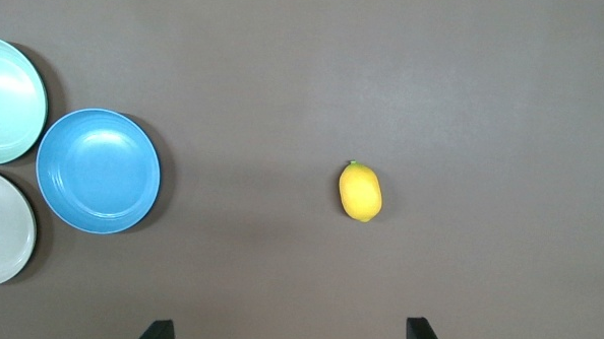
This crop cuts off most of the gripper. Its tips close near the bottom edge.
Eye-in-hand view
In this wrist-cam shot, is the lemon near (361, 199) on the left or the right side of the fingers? Easy: right.
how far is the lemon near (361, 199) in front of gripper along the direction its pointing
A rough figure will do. 15 inches along the approach axis.
